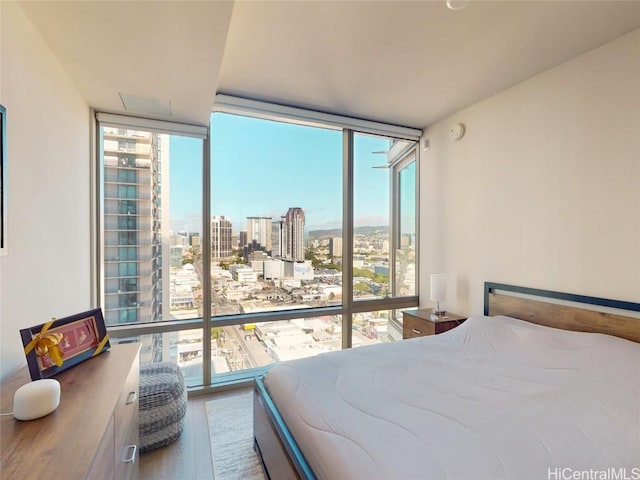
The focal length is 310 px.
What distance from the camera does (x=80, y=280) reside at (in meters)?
2.17

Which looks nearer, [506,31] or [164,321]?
[506,31]

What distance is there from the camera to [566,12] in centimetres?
180

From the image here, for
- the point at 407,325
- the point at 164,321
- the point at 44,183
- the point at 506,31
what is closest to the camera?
the point at 44,183

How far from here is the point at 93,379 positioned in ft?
4.16

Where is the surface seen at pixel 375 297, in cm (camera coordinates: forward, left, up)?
(364, -66, -68)

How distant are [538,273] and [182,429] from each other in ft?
9.89

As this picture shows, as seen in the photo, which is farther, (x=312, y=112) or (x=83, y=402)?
(x=312, y=112)

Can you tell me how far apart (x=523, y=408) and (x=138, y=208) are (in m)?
3.03

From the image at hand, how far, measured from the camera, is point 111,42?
1561 mm

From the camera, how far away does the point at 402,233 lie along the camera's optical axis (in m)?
3.90

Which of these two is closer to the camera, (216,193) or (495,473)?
(495,473)

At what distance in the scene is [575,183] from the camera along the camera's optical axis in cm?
226

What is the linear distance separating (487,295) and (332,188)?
189cm

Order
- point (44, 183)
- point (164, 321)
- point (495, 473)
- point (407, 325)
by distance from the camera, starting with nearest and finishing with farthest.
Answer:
point (495, 473), point (44, 183), point (164, 321), point (407, 325)

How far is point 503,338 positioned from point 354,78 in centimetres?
233

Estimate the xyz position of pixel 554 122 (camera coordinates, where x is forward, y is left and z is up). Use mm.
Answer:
(2398, -1833, 918)

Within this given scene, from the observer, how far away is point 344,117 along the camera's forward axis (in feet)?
10.9

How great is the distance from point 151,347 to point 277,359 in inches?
47.4

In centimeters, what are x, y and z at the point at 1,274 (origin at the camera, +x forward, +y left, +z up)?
(121, 125, -14)

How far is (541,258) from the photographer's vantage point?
8.12 feet

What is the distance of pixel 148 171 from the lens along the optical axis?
2736 millimetres

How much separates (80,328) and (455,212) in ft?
10.7
